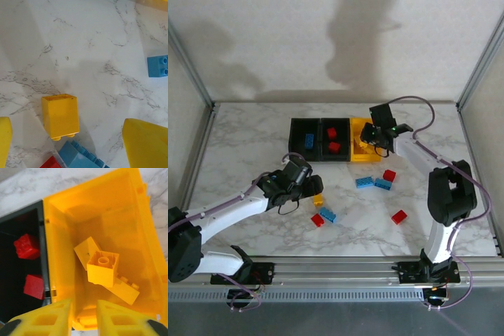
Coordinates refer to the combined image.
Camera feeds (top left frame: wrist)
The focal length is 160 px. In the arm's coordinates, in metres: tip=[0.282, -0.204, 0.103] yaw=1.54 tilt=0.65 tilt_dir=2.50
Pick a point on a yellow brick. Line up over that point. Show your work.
Yellow brick: at (60, 115)
Going straight down, the gripper lands at: (36, 102)
Error right in the image: about 0.018 m
Error up in the image: about -0.009 m
Image right, in the arm's axes = (cos(yaw), sin(yaw)) = (cos(1.54), sin(1.54)) = (0.031, 1.000)
Image up, in the arm's axes = (-sin(yaw), cos(yaw)) = (-1.000, 0.031)
Move = error right * image right + error up * image up = 0.018 * (0.031, 1.000) + (-0.009) * (-1.000, 0.031) = (0.010, 0.018) m
Goal = tip + move = (0.282, -0.204) + (0.010, 0.018) = (0.292, -0.186) m
Distance to move = sqrt(0.010^2 + 0.018^2) = 0.021 m
Lined up before the move (within 0.02 m)? 0.021 >= 0.02, so no
